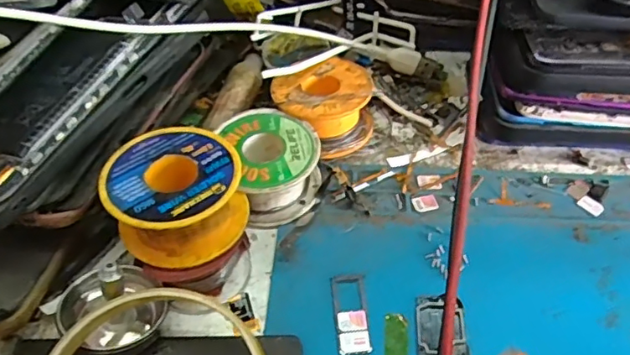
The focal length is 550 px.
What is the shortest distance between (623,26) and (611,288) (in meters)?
0.12

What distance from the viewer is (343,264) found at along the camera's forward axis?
258mm

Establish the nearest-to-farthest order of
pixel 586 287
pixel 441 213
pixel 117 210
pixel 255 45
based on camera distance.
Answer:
1. pixel 117 210
2. pixel 586 287
3. pixel 441 213
4. pixel 255 45

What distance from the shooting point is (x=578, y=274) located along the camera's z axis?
9.92 inches

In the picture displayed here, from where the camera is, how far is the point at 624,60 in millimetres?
247

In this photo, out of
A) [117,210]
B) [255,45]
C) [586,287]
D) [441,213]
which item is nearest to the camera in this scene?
[117,210]

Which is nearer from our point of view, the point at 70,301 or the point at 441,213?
the point at 70,301

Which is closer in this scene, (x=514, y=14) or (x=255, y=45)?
(x=514, y=14)

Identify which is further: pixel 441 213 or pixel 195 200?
pixel 441 213

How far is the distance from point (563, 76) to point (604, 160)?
0.08 metres

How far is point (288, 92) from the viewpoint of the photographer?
0.29 metres

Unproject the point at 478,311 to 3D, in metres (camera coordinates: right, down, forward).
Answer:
(0.074, 0.061, 0.239)

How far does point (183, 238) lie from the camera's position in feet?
0.75

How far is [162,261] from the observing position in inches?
9.06

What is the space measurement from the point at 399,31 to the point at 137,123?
0.530 feet

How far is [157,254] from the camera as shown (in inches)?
9.13

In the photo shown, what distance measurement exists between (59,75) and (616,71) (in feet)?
0.84

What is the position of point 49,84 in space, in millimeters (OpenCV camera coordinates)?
(-117, -41, 259)

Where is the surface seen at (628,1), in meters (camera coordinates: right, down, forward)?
(0.145, -0.081, 0.243)

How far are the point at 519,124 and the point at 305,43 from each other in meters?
0.13

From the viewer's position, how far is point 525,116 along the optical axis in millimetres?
279

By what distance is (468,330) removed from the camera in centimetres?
23.4

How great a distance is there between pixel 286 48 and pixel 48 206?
0.511ft
